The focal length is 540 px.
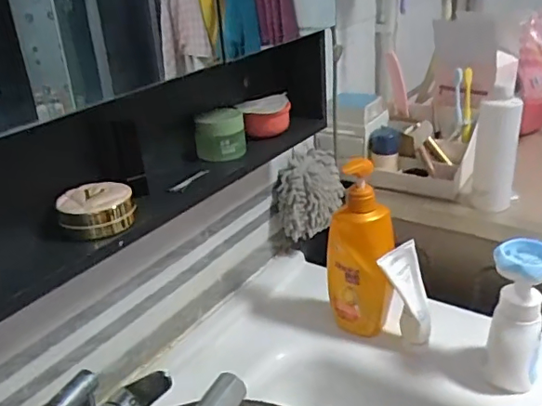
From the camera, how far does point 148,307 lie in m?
0.70

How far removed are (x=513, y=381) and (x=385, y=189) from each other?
36.9 cm

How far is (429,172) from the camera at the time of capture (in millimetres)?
937

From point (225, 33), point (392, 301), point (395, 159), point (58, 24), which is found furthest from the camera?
point (58, 24)

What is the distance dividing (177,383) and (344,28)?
0.68 meters

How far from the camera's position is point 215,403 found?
1.414 feet

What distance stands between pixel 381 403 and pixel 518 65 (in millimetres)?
650

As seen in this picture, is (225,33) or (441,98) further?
(225,33)

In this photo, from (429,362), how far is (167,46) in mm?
1753

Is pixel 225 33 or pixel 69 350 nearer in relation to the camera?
pixel 69 350

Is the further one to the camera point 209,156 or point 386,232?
point 386,232

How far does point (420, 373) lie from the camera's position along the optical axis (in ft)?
2.42

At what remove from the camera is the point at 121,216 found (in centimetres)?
51.4

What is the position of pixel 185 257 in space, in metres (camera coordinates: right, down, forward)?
(-0.118, 0.075, 0.744)

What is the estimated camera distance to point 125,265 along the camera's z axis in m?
0.64

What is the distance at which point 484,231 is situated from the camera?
2.926ft

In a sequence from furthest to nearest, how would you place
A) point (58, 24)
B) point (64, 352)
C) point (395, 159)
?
1. point (58, 24)
2. point (395, 159)
3. point (64, 352)

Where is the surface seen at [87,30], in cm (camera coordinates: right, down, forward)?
(-84.3, -79.6, 249.4)

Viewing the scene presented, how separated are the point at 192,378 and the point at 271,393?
0.362ft

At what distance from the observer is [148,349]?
72.3 cm

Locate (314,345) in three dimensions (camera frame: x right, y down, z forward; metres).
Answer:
(0.065, 0.210, 0.800)

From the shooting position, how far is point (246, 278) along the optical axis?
2.914 ft

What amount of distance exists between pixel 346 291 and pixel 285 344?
0.12 metres
